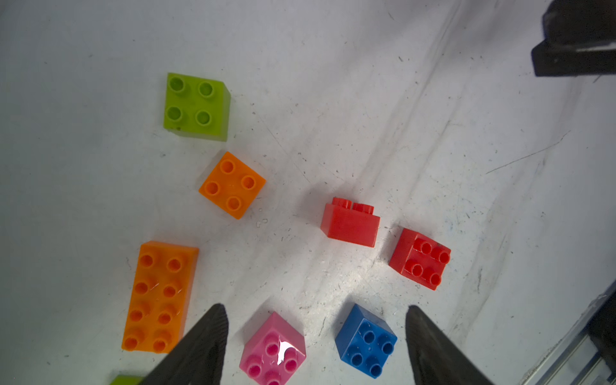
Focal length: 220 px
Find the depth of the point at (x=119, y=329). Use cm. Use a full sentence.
The point at (x=119, y=329) sits 14.1cm from the camera.
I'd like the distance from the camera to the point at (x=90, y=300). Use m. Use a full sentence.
Seen from the camera, the point at (x=90, y=300) lies at a depth of 0.137m.
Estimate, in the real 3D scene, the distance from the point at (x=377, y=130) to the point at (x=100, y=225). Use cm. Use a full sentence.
distance from the point at (x=377, y=130) to the point at (x=100, y=225) is roughly 19.5cm
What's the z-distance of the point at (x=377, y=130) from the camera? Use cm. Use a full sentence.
From where the picture was taken, the point at (x=377, y=130) is about 16.3cm away.
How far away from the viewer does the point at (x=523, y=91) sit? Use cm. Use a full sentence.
Measured from the camera, the point at (x=523, y=91) is 18.3cm away.
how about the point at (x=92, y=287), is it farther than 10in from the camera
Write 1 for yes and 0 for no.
0
